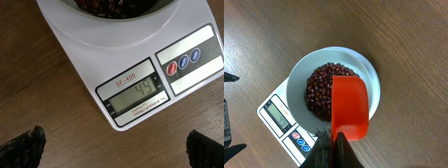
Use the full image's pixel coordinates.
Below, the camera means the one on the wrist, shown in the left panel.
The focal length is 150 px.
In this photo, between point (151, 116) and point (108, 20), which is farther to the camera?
point (151, 116)

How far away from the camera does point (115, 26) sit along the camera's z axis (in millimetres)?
139

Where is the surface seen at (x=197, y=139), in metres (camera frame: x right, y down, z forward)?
(0.050, 0.032, 0.085)

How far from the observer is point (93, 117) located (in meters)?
0.189

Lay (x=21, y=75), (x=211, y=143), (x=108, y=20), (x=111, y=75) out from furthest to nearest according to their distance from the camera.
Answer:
1. (x=21, y=75)
2. (x=111, y=75)
3. (x=108, y=20)
4. (x=211, y=143)

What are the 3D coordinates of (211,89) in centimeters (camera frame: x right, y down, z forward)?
(12.6, 0.7, 18.5)

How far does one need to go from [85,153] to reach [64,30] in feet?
0.487

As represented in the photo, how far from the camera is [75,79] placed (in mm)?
183

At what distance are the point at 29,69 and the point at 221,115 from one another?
0.812ft

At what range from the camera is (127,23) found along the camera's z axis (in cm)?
13.9

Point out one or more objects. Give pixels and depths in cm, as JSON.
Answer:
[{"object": "scale", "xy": [137, 95], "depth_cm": 16.7}]

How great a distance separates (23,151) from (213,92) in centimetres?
20.6

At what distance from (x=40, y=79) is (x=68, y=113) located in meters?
0.052

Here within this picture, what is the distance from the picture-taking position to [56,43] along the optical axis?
7.02 inches

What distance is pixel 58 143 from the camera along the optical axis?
0.192 meters

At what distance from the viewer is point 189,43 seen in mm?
157

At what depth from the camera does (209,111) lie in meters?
0.189

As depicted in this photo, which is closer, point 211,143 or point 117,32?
point 211,143
